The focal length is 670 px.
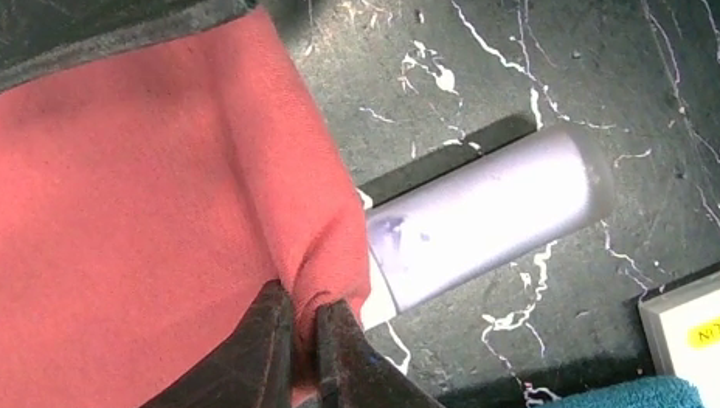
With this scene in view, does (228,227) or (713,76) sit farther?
(713,76)

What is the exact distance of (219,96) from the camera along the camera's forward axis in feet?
0.590

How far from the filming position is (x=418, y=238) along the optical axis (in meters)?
0.192

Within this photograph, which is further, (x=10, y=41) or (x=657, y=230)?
(x=657, y=230)

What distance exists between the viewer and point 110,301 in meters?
0.181

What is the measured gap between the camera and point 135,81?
179 mm

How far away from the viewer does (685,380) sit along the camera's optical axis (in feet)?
0.715

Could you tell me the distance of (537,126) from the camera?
21.7 cm

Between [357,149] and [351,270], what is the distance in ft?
0.245

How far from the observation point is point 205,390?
0.281 feet

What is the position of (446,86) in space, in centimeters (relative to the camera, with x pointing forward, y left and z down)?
(20.9, -2.6, -3.6)

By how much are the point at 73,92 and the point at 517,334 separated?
155 millimetres

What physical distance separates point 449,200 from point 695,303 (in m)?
0.091

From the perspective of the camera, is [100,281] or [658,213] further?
[658,213]

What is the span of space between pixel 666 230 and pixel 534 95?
0.065 meters

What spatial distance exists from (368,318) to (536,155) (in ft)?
0.228

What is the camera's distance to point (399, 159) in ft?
0.687

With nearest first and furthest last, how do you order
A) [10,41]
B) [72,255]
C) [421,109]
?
1. [10,41]
2. [72,255]
3. [421,109]

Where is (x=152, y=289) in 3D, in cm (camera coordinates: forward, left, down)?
(18.2, 5.8, 2.4)

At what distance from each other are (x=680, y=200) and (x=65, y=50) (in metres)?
0.197

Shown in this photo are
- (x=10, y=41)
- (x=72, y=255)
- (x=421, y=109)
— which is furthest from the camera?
(x=421, y=109)

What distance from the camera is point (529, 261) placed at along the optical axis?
22.1 cm

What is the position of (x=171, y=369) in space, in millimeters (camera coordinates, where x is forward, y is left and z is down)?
(181, 52, 46)
